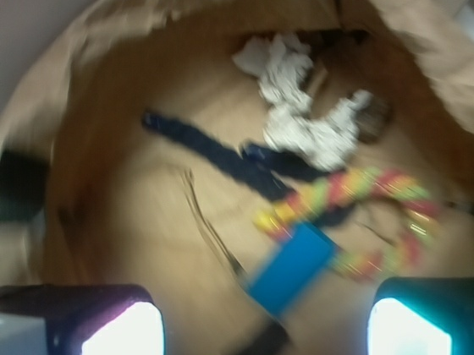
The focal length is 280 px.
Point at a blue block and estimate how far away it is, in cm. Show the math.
Position in the image: (292, 270)
Edges: (274, 256), (309, 283)
Size in pixels = sqrt((309 - 274)**2 + (283 - 256)**2) = 44 px
True size ~ 2.8 cm
Distance = focal length * true size / size in pixels = 280 * 2.8 / 44 = 17.8 cm
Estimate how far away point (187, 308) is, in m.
0.198
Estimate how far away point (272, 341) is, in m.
0.192
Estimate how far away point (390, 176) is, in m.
0.174
